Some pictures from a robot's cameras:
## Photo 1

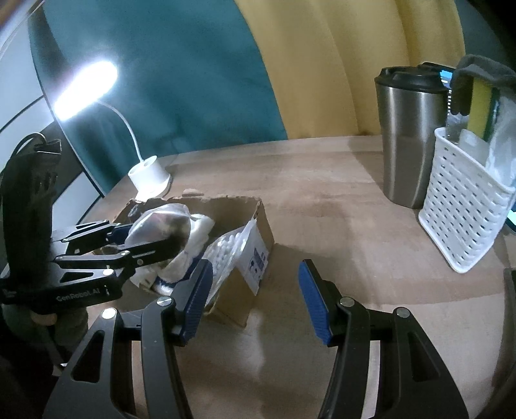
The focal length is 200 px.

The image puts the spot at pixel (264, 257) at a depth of twenty-one centimetres.
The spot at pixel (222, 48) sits twenty-nine centimetres from the camera.
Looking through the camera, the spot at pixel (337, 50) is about twenty-three centimetres away.
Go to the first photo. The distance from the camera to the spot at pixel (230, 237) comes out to seventeen centimetres.
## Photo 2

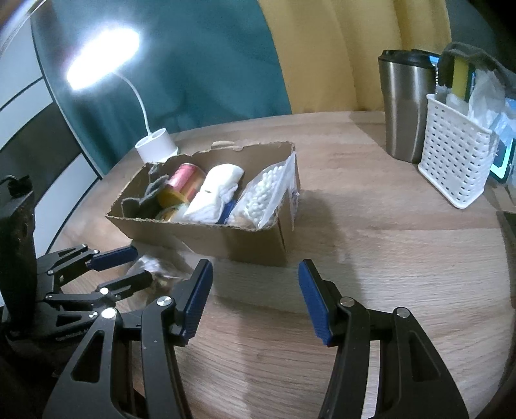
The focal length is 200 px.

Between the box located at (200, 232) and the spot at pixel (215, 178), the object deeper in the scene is the spot at pixel (215, 178).
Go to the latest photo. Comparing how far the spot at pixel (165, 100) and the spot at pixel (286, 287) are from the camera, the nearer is the spot at pixel (286, 287).
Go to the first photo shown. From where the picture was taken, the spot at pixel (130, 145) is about sixty-one centimetres away.
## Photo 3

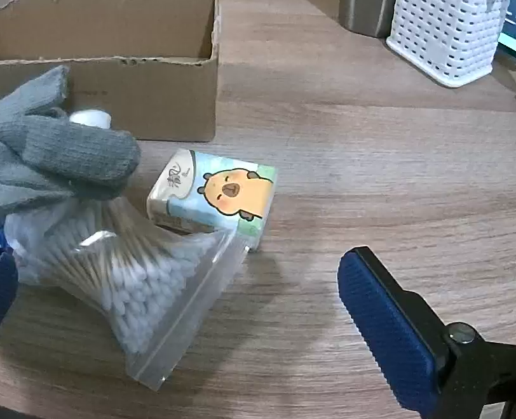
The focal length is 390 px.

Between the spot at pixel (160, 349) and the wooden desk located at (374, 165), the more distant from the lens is the wooden desk located at (374, 165).
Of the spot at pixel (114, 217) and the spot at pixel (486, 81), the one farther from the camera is the spot at pixel (486, 81).
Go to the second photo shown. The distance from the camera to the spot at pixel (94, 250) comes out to sixteen centimetres.
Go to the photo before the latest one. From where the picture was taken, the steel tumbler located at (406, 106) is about seventeen centimetres away.
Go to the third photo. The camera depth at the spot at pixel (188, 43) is thirty-two centimetres.
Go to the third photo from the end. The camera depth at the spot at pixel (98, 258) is ten centimetres.
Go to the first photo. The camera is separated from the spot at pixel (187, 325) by seven centimetres.
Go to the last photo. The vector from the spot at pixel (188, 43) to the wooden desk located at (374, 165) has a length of nineteen centimetres.
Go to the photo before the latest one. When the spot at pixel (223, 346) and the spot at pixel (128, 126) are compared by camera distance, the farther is the spot at pixel (128, 126).
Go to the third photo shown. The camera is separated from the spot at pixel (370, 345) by ten centimetres.
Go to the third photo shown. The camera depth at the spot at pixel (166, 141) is twenty-six centimetres.
